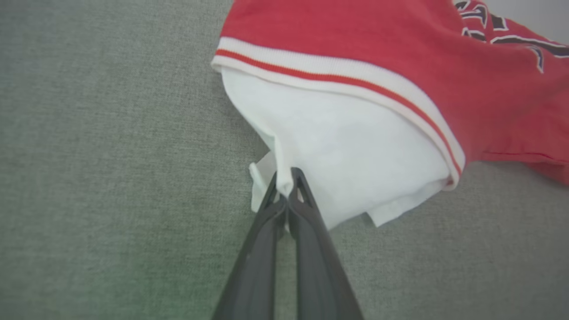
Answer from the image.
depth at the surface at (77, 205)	9 cm
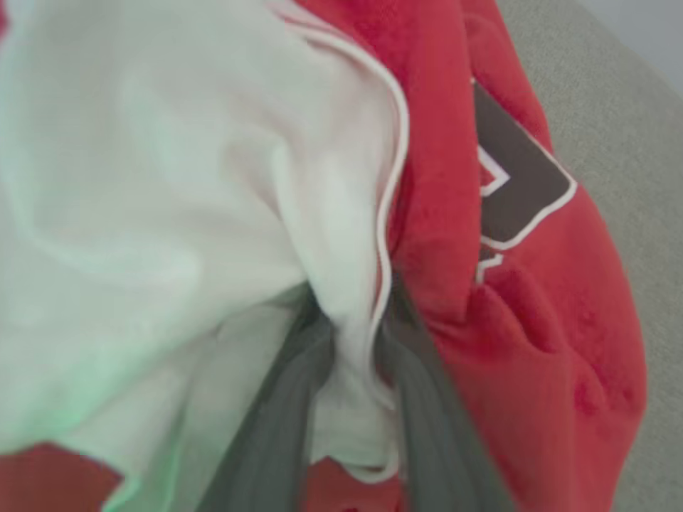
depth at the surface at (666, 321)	16 cm
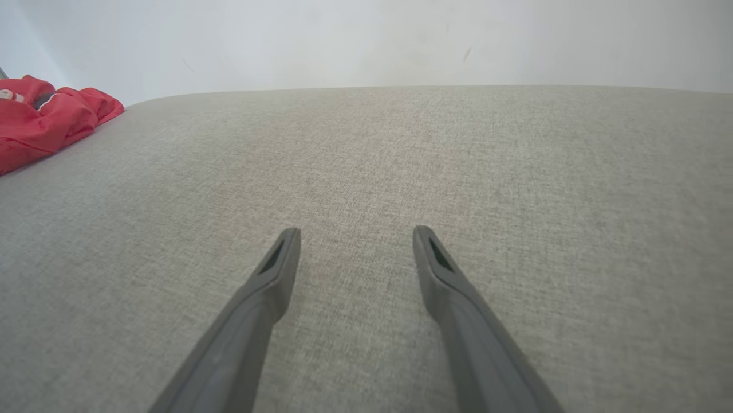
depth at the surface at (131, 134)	26 cm
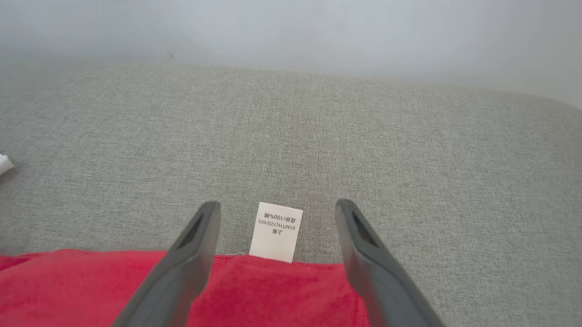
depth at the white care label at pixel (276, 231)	16 cm
